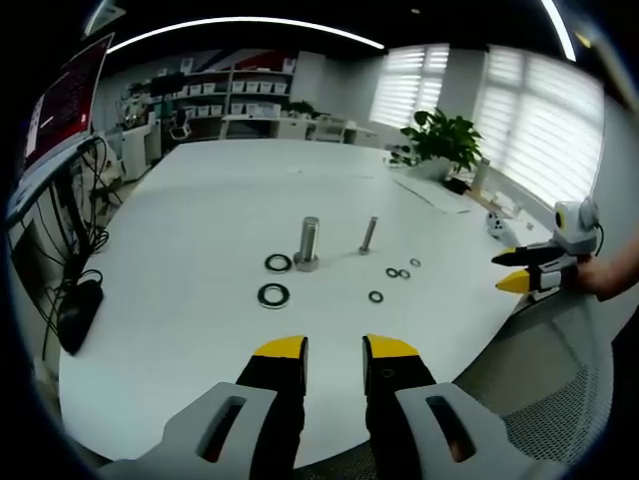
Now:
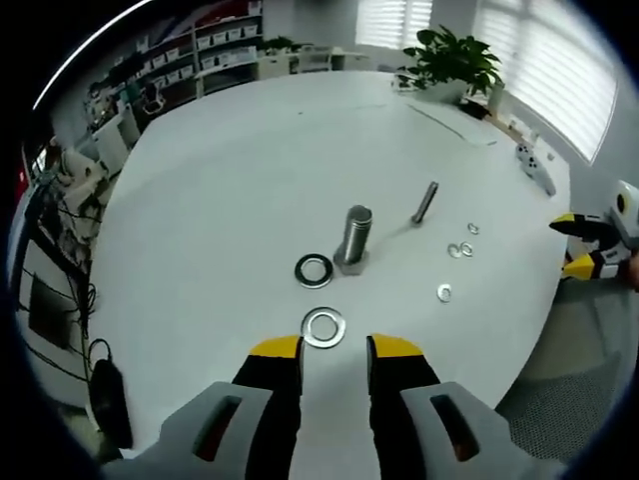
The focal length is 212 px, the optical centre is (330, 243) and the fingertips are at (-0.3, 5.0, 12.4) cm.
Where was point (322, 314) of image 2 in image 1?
[274, 288]
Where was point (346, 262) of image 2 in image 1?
[301, 259]
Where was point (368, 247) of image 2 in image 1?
[318, 253]
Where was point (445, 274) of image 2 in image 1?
[380, 285]
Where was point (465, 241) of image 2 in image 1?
[405, 269]
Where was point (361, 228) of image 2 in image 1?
[311, 230]
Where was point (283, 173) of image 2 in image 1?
[274, 207]
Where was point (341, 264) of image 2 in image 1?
[298, 262]
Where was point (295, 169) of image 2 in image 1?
[283, 207]
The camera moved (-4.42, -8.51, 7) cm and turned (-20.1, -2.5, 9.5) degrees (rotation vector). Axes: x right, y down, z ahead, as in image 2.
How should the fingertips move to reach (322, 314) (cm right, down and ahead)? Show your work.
Same point in image 1: (274, 288)
Lens distortion: small
Without the rotation = (274, 288) rotated by (20.1, 2.5, -9.5) degrees = (287, 221)
Disparity in y = 221 - 314 = -93 px
Pixels from centre = 221 - 243 = -22 px
Depth = (focal length × move down - pixels from centre × move ahead) / disparity = (212 × (-8.51) - (-22) × 7) / (-93) = (-1804.12 - (-154)) / (-93) = -1650.12 / (-93) = 17.7 cm
Right of the camera ≈ -0.7 cm
Down from the camera ≈ 6.2 cm
Offset = (right, down, depth) - fingertips = (-0.7, 6.2, 17.7) - (-0.3, 5.0, 12.4) = (-0.4, 1.2, 5.3) cm
Between the fingers? no
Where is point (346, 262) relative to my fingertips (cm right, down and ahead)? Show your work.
Same point in image 1: (301, 259)
Lens distortion: small
Without the rotation = (301, 259) rotated by (20.1, 2.5, -9.5) degrees = (306, 188)
Disparity in y = 188 - 262 = -74 px
Pixels from centre = 188 - 243 = -55 px
Depth = (focal length × move down - pixels from centre × move ahead) / disparity = (212 × (-8.51) - (-55) × 7) / (-74) = (-1804.12 - (-385)) / (-74) = -1419.12 / (-74) = 19.2 cm
Right of the camera = (x - centre x) × depth / focal length = (346 - 330) × 19.2 / 212 = 1.4 cm
Down from the camera = (y - centre y) × depth / focal length = (262 - 243) × 19.2 / 212 = 1.7 cm
Offset = (right, down, depth) - fingertips = (1.4, 1.7, 19.2) - (-0.3, 5.0, 12.4) = (1.7, -3.3, 6.8) cm
Between the fingers? no
